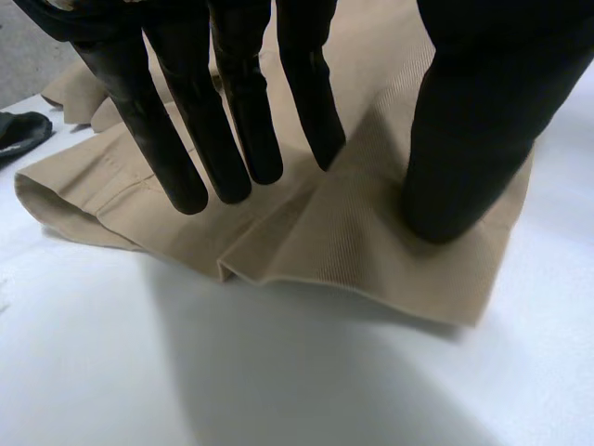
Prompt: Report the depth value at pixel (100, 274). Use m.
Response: 0.172 m.

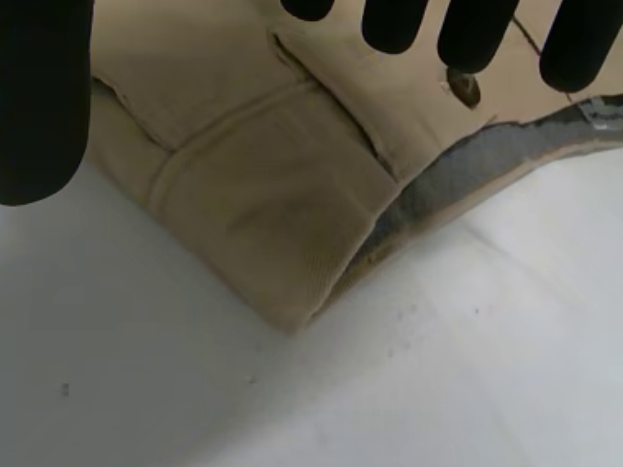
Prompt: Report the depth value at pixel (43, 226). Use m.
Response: 0.127 m.

